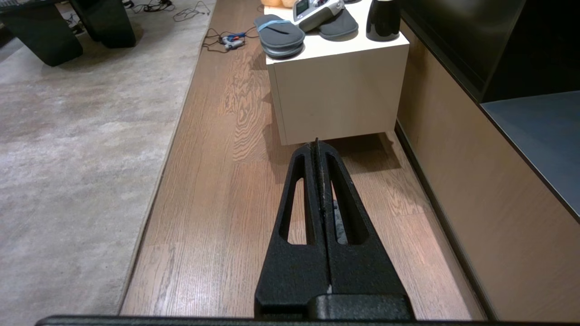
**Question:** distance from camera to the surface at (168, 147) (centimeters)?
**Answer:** ~119.6cm

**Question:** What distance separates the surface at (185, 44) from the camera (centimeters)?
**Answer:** ~187.8cm

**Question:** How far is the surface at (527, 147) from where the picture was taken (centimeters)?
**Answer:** ~50.3cm

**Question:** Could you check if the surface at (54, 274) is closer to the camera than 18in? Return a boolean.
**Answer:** False

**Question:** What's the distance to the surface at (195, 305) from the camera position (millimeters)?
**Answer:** ~750mm

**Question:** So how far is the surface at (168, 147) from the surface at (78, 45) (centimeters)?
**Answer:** ~132.4cm

